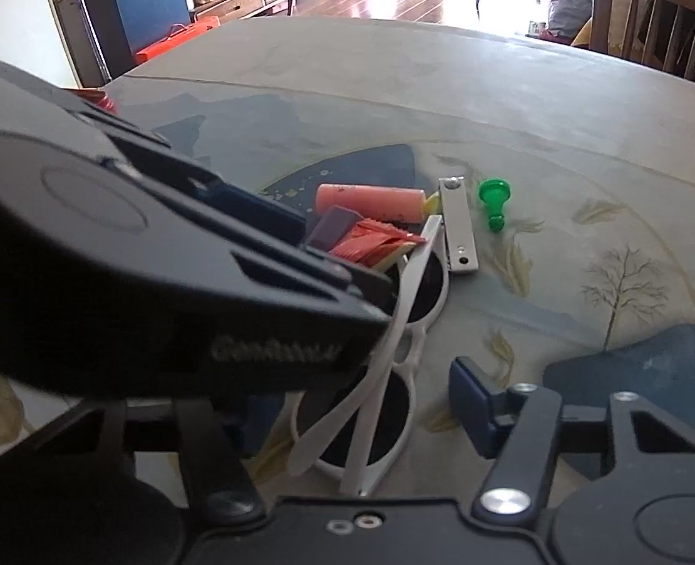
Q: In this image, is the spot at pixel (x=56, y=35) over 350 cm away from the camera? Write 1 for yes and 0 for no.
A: 0
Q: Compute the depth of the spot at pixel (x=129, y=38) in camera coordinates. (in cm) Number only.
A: 176.8
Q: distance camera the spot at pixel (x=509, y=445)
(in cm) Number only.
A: 7.3
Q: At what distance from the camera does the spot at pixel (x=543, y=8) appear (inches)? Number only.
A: 81.6
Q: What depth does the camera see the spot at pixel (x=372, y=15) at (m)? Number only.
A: 2.669
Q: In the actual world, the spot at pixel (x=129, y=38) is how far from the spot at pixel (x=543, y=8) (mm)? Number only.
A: 2144
